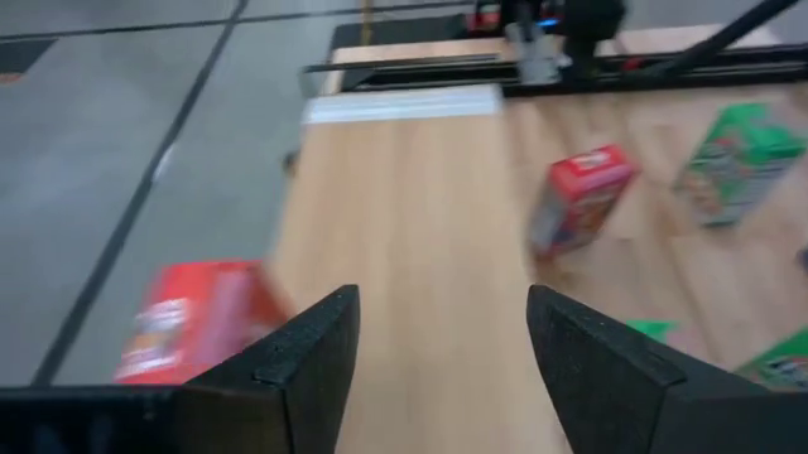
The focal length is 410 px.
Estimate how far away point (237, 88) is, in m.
2.225
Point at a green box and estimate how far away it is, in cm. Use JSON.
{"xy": [748, 153], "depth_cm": 40.0}
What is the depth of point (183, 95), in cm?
222.5
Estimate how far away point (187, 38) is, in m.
2.585
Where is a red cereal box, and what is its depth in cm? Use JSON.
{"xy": [590, 177], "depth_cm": 37.0}
